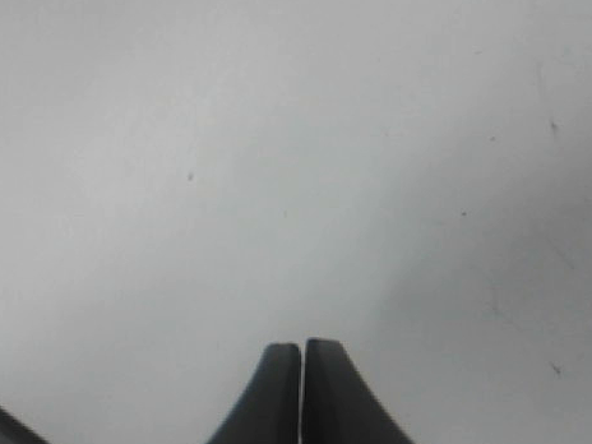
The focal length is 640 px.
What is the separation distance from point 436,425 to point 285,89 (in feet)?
0.422

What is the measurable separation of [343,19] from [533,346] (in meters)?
0.128

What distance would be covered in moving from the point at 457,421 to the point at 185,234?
11.6cm

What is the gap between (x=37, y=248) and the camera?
0.233 meters

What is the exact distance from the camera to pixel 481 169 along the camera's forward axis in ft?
0.703

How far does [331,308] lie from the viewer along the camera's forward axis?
224 mm

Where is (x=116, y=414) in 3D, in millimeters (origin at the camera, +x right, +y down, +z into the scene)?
(-66, 71, 237)

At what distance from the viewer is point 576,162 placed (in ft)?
0.693

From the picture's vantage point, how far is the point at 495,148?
0.213m

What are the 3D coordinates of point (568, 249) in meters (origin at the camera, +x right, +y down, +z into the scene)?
(0.091, 0.009, 0.214)

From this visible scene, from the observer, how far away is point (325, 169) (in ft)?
0.720

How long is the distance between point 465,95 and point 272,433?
0.158m

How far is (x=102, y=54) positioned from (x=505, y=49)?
137mm

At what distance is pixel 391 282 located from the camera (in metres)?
0.221

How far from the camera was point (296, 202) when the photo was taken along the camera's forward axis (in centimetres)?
22.2

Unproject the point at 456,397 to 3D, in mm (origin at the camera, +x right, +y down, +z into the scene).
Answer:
(56, 61, 223)

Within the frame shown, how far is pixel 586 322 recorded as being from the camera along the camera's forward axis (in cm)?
21.6

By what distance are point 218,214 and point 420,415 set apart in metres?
0.100
